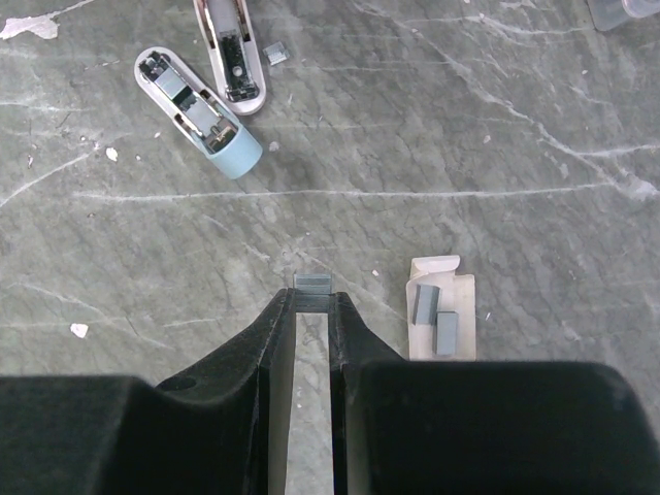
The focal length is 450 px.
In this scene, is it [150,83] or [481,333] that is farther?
[481,333]

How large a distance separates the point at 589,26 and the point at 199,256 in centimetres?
28.1

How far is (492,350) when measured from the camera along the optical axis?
0.288 m

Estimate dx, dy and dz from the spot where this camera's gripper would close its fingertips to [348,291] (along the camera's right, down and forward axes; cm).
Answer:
(1.6, 0.9, 12.9)

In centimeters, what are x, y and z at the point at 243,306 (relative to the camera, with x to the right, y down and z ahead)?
(-5.3, 3.6, 27.5)

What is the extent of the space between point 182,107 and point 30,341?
16.7 cm

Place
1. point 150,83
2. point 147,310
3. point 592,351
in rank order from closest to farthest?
point 150,83 → point 147,310 → point 592,351

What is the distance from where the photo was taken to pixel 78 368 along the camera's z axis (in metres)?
0.270

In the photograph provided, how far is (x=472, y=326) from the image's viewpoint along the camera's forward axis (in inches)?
11.04

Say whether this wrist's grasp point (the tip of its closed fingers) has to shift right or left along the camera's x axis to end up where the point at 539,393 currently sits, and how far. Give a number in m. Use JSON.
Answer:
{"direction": "right", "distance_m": 0.020}

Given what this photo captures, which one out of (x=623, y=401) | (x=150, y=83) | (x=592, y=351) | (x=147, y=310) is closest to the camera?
(x=623, y=401)

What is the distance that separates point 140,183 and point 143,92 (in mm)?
53

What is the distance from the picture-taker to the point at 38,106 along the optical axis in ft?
0.843

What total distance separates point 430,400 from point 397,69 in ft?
0.878

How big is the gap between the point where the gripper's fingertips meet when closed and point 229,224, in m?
0.137

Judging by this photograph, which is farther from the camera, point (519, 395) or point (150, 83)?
point (150, 83)

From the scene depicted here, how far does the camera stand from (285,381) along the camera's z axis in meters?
0.105

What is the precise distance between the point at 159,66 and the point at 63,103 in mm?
65

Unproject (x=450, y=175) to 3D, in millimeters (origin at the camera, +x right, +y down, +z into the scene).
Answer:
(75, -45, 277)

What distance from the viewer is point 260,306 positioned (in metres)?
0.276

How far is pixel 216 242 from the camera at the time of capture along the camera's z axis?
10.64 inches

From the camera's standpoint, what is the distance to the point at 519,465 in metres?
0.029

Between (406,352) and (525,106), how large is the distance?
0.561ft

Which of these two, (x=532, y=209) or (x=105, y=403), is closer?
(x=105, y=403)

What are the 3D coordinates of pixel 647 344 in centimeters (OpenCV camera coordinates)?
(21.2, 6.5, 29.6)

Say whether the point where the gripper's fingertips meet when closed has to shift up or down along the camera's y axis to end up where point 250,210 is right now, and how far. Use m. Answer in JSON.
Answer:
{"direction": "up", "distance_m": 0.040}

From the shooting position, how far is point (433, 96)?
273mm
